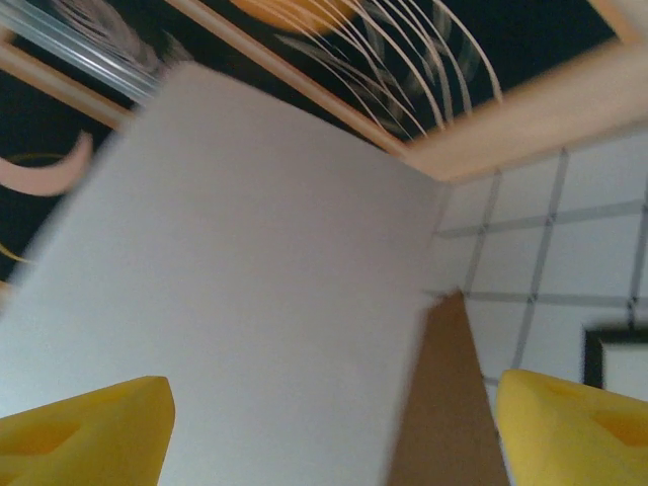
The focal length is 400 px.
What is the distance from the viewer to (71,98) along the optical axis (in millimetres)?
684

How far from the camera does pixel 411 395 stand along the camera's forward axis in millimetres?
532

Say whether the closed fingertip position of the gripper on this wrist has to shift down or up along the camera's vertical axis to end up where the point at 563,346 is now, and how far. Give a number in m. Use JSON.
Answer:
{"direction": "down", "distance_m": 0.063}

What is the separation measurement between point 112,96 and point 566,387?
0.821 metres

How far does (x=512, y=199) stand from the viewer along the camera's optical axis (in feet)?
1.754

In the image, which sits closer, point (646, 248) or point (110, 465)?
point (110, 465)

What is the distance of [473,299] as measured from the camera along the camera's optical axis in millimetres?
516

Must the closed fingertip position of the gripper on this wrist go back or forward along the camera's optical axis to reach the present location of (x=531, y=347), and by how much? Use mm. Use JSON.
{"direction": "forward", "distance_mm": 325}

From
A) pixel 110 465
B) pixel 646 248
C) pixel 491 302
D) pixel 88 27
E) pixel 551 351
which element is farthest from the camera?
pixel 88 27

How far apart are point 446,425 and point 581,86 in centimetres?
39.7

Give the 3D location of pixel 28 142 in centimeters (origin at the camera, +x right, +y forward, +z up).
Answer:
(-48.3, 64.8, 17.2)

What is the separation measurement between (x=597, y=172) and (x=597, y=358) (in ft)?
0.694

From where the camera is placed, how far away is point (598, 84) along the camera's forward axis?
0.397 m

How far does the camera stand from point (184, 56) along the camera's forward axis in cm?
62.0

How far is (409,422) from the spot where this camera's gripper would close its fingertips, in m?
0.476

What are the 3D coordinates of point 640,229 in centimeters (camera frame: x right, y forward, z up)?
(30.1, 37.7, 1.7)

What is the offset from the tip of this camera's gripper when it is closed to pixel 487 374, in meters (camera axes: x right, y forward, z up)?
(0.182, 0.355, -0.108)

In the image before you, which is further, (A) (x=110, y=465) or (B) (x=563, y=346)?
(B) (x=563, y=346)

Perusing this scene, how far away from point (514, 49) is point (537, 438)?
425mm

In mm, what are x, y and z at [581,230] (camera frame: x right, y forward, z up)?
(279, 428, 18)

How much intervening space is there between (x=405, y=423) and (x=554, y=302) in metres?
0.241

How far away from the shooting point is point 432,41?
0.425 meters

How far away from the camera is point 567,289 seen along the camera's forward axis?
412mm

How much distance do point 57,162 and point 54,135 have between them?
0.048 meters

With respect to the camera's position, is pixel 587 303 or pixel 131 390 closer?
pixel 131 390

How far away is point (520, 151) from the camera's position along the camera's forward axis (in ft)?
1.744

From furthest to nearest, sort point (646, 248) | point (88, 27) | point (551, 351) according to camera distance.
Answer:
point (88, 27)
point (551, 351)
point (646, 248)
